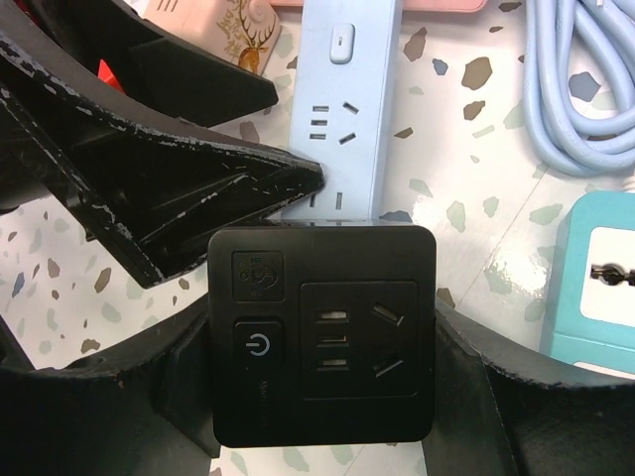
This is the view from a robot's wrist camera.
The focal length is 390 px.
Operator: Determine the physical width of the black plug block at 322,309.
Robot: 0.057 m
